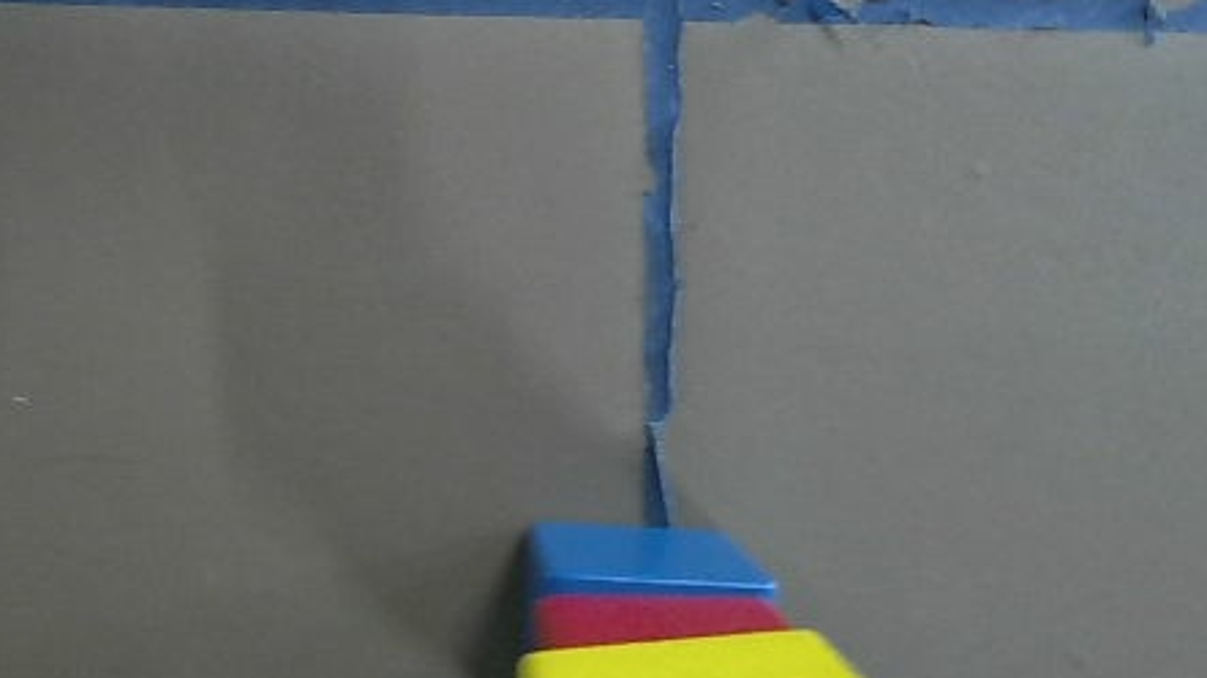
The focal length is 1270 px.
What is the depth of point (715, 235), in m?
0.318
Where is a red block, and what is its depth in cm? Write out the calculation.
Position in the image: (570, 619)
Endpoints: (535, 620), (786, 620)
Apparent size = 786 - 535 = 251 px
True size ≈ 5.1 cm
Depth = focal length * true size / apparent size = 1270 * 5.1 / 251 = 25.8 cm
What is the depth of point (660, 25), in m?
0.317
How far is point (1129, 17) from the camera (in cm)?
32.5
